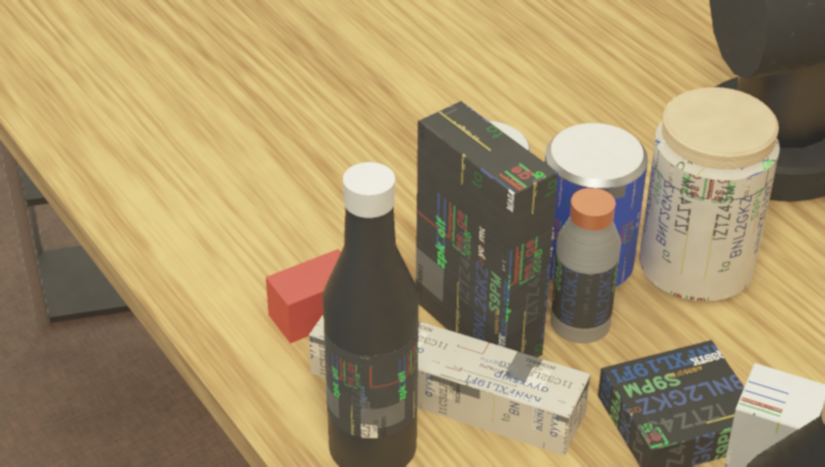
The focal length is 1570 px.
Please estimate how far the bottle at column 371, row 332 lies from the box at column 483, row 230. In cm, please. 14 centimeters.
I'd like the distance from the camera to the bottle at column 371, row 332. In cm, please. 95 centimeters.
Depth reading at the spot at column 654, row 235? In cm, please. 116 centimeters.
